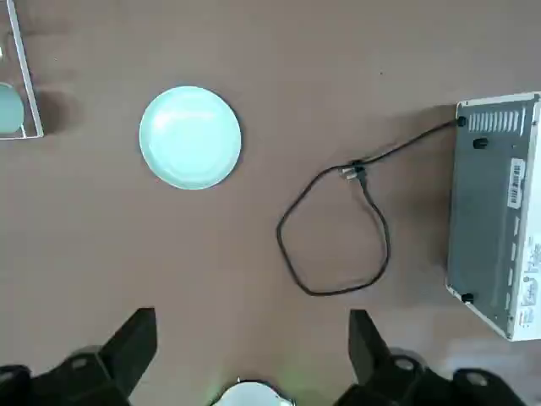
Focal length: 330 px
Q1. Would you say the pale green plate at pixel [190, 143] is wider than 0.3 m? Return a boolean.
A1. false

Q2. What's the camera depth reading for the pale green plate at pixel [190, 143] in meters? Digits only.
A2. 0.610

